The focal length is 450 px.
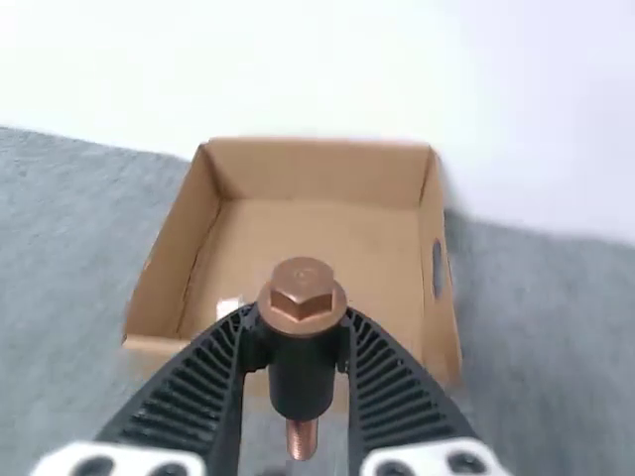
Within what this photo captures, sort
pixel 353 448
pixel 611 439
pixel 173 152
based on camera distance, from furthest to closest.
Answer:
pixel 173 152 → pixel 611 439 → pixel 353 448

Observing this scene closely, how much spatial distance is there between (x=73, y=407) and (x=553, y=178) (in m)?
0.394

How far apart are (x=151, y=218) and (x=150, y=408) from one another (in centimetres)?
35.5

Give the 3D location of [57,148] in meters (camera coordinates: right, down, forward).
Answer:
(-0.292, -0.098, 0.486)

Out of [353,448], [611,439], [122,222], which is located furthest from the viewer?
[122,222]

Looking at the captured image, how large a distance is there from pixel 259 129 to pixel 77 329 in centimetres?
22.3

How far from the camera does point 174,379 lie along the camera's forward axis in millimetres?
92

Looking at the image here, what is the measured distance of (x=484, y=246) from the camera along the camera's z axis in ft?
1.273

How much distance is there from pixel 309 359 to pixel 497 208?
331 millimetres

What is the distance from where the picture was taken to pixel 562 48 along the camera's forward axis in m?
0.293

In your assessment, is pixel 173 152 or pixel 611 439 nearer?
pixel 611 439

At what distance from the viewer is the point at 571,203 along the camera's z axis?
1.231 ft

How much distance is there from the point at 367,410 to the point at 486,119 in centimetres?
30.6

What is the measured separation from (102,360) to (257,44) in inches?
10.37

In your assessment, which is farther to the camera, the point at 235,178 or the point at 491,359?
the point at 235,178

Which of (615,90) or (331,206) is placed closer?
(615,90)

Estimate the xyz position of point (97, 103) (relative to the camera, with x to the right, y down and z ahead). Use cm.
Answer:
(-22.7, -13.4, 44.5)

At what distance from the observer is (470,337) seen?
33.1cm

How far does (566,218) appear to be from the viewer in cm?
38.8

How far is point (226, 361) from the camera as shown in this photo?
0.102 metres

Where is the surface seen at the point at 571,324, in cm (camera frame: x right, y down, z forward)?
(18.3, 6.5, 33.6)

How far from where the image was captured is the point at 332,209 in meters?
0.408

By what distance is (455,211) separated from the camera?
0.415m
